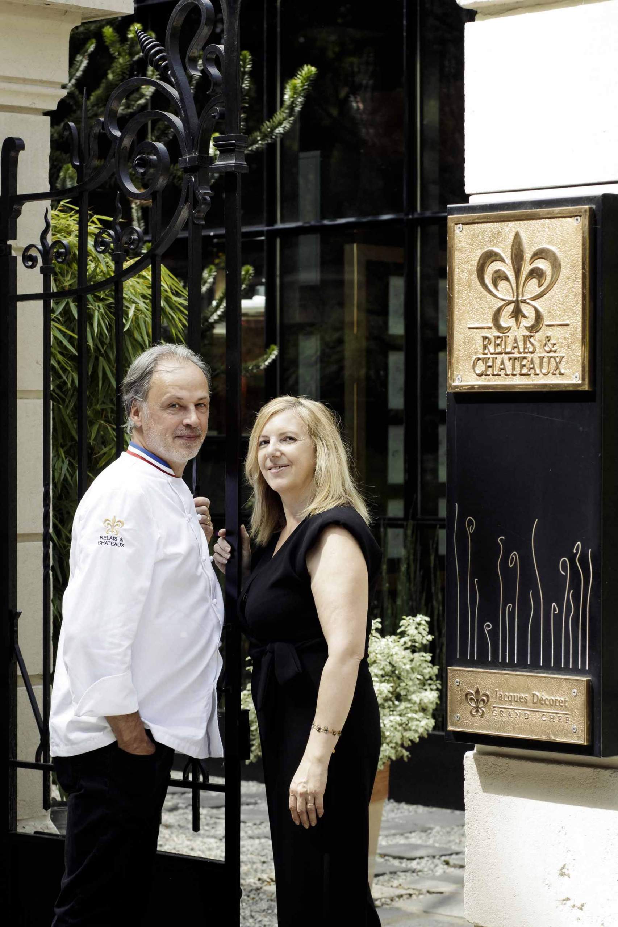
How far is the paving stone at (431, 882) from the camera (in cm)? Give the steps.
Edge pixels: (401, 886), (463, 874)
True size ~ 29.6 cm
Size in pixels = sqrt((463 - 401)**2 + (886 - 874)**2) = 63 px
Focal length ~ 1360 px
Depth = focal length * true size / size in pixels = 1360 * 29.6 / 63 = 639.0 cm
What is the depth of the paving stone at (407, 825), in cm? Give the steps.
Edge pixels: (383, 832), (433, 826)
True size ~ 27.4 cm
Size in pixels = sqrt((433 - 383)**2 + (832 - 826)**2) = 50 px
Depth = focal length * true size / size in pixels = 1360 * 27.4 / 50 = 745.3 cm
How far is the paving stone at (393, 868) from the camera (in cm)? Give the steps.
Edge pixels: (374, 876), (409, 869)
True size ~ 17.4 cm
Size in pixels = sqrt((409 - 374)**2 + (876 - 869)**2) = 36 px
Depth = focal length * true size / size in pixels = 1360 * 17.4 / 36 = 657.3 cm
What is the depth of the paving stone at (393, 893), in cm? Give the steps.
Edge pixels: (372, 896), (409, 891)
True size ~ 17.2 cm
Size in pixels = sqrt((409 - 372)**2 + (896 - 891)**2) = 37 px
Depth = focal length * true size / size in pixels = 1360 * 17.2 / 37 = 632.2 cm
